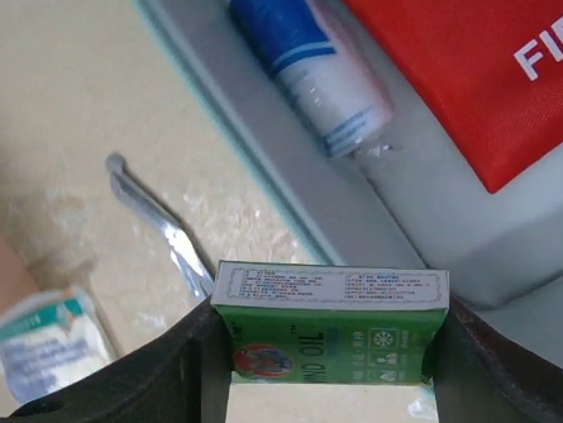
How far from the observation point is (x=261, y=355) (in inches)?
5.24

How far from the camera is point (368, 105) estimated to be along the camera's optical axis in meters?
0.219

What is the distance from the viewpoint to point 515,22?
0.198 m

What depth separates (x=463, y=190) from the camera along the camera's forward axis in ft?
0.783

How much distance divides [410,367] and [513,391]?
56 mm

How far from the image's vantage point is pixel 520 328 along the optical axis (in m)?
0.217

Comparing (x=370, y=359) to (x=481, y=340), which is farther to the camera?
(x=370, y=359)

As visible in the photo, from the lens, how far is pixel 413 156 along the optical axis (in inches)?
9.57

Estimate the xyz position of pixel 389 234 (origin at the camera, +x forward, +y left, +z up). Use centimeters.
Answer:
(23.9, -4.8, -1.0)

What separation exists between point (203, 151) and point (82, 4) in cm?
9.3

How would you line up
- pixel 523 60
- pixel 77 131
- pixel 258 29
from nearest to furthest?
pixel 523 60 < pixel 258 29 < pixel 77 131

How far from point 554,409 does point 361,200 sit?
0.170 metres

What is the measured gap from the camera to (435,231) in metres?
0.249

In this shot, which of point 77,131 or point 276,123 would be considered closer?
point 276,123

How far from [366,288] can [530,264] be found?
0.142 m

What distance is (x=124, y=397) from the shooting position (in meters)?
0.079

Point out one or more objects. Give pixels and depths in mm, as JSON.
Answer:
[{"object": "small green oil box", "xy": [332, 340], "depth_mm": 127}, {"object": "blue-and-white tube", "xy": [306, 48], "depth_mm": 219}]

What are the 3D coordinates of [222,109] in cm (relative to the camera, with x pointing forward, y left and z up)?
(19.0, 1.9, 3.4)
